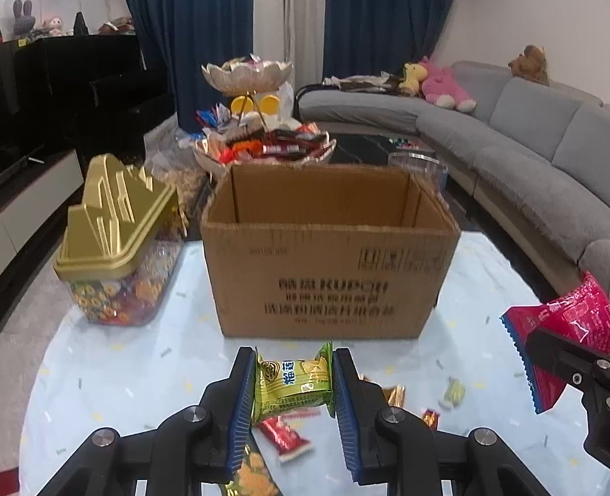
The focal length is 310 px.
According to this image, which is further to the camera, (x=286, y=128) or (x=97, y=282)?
(x=286, y=128)

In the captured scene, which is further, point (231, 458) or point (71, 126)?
point (71, 126)

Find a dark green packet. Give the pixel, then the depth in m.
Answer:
(252, 490), 0.194 m

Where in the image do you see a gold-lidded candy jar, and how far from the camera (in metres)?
(116, 249), 0.298 metres

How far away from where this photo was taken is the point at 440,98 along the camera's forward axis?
1959 millimetres

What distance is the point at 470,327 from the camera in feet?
1.175

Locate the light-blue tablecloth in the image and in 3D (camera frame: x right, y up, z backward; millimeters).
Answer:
(106,379), at (-226, -145, -275)

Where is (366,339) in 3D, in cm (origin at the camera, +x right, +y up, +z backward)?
(7.2, -10.6, -34.5)

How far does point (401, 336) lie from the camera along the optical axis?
34.0 cm

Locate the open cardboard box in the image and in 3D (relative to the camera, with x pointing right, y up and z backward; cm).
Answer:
(327, 284), at (2.1, -3.4, -28.8)

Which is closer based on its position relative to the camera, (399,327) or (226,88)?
(399,327)

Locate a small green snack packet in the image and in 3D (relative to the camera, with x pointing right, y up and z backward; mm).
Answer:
[292,382], at (-4, -50, -108)

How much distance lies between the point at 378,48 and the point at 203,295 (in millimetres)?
2770

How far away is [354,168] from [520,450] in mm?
384

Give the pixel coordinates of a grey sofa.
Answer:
[574,173]

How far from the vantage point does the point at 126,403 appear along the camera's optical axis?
0.843 ft

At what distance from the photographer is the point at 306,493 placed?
0.202m

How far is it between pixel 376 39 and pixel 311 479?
9.726ft

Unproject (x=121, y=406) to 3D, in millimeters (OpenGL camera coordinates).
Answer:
(-194, -162, -253)

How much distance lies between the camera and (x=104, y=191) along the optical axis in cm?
31.3

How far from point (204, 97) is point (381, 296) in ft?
8.550

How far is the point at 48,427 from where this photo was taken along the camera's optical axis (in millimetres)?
208

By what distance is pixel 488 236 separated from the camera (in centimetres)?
133.2
